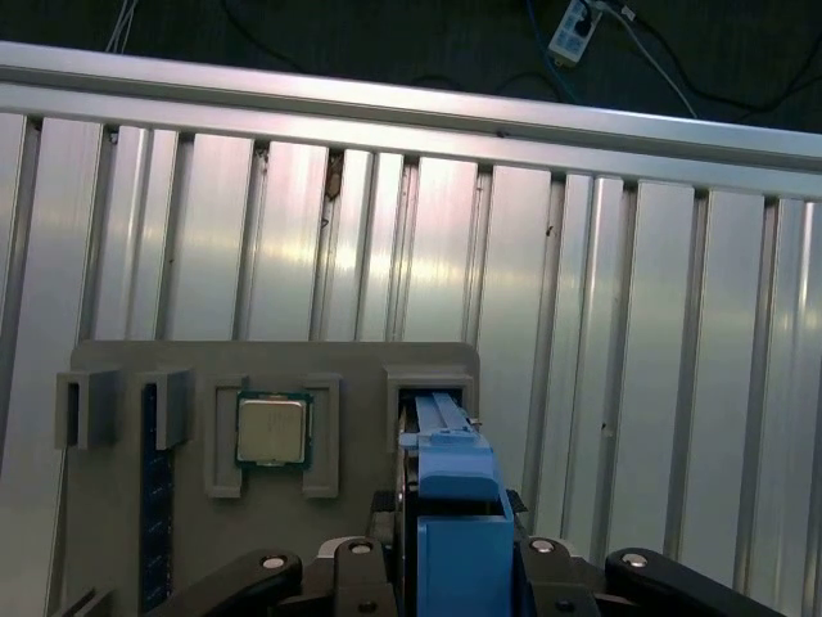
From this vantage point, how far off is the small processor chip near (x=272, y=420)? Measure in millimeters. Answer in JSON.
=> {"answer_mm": 245}
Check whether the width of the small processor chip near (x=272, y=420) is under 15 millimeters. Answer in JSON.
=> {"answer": false}
